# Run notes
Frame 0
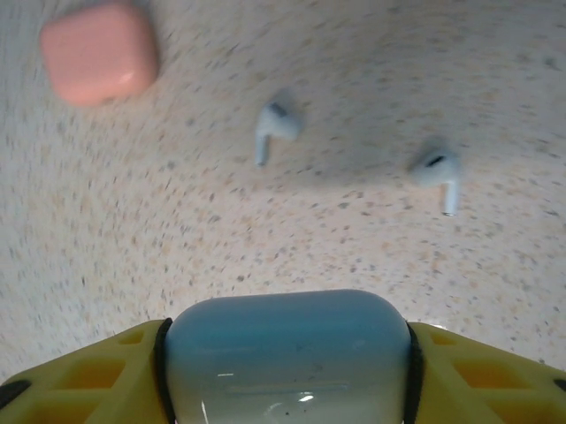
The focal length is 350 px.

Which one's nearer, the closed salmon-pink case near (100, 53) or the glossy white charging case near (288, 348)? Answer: The glossy white charging case
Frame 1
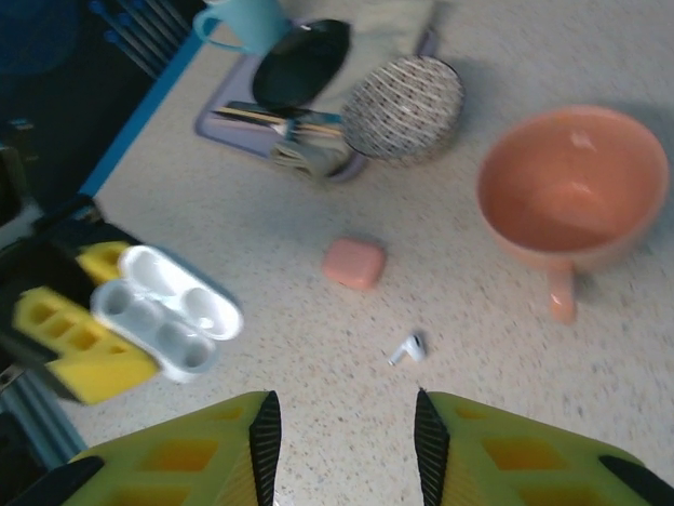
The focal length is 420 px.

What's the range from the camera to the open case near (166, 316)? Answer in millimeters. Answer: 191 millimeters
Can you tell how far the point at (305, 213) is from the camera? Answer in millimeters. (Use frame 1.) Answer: 470 millimeters
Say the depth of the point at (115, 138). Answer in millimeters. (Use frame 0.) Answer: 197 millimeters
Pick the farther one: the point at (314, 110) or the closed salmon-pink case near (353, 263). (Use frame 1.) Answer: The point at (314, 110)
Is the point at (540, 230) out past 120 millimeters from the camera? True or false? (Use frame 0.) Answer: True
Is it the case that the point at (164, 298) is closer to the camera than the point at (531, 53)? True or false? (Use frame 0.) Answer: False
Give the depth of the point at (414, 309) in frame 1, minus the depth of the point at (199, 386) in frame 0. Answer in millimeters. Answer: 297 millimeters
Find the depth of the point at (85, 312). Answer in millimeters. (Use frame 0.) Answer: 220 millimeters
